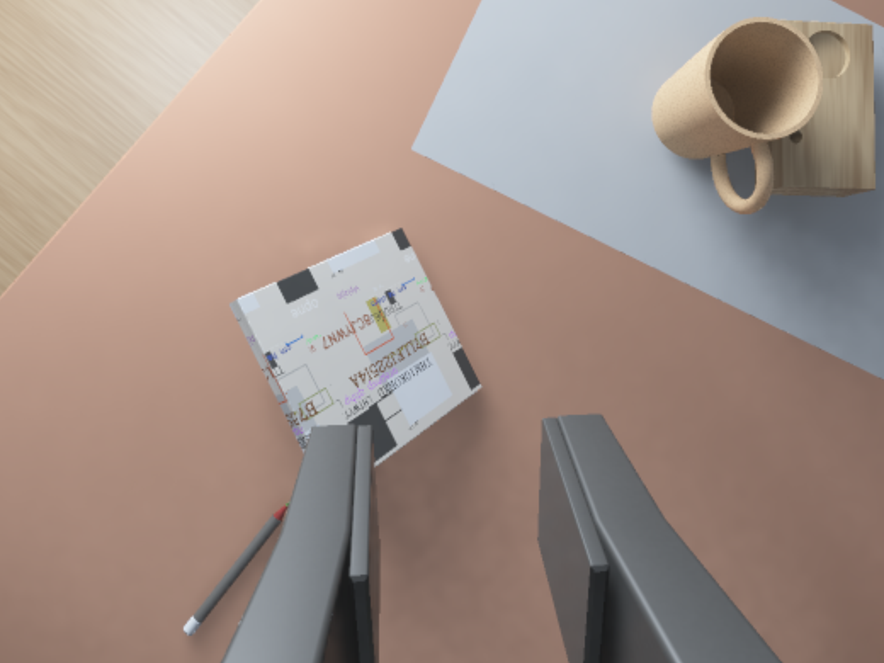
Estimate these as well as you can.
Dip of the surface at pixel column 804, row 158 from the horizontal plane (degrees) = 0
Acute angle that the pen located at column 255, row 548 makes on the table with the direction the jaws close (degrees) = 49
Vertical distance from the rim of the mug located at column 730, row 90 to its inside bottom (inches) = 3.5
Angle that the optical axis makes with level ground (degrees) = 81
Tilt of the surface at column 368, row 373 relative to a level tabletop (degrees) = 39
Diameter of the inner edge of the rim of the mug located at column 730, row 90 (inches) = 2.7
